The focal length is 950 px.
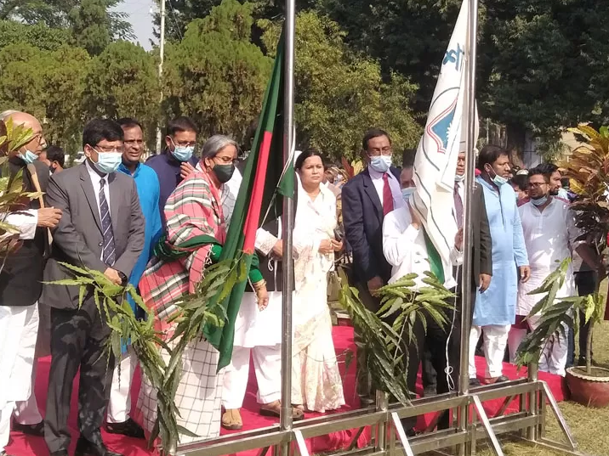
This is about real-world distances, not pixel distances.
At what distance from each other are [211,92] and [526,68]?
8.67 metres

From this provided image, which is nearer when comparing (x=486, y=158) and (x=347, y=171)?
(x=486, y=158)

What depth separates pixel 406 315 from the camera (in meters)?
5.17

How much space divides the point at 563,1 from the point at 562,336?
1903 centimetres

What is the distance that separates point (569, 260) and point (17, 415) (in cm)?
331

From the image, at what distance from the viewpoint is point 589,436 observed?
615cm

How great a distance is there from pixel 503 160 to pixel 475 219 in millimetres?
1008

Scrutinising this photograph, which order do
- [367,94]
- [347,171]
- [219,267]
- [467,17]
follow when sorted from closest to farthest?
[219,267], [467,17], [347,171], [367,94]

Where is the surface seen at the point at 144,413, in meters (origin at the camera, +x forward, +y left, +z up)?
(5.04, 0.85, -0.98)

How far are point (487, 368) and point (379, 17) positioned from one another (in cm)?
1999

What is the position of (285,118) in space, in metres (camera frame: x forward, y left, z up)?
(4.24, 0.09, 0.49)

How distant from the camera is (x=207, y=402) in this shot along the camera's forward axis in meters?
4.89

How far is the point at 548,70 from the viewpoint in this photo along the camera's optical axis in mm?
23668

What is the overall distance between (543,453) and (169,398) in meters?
2.65

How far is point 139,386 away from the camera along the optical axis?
561cm

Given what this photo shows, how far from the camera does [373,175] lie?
6114 millimetres

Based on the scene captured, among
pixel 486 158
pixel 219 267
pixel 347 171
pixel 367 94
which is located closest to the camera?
pixel 219 267

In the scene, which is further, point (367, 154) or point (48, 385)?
point (367, 154)

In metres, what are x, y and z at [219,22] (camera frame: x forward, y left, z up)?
(21.72, 1.96, 4.76)

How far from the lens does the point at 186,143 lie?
20.9 feet

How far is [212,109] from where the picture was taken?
833 inches

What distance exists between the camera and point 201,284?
4337 mm
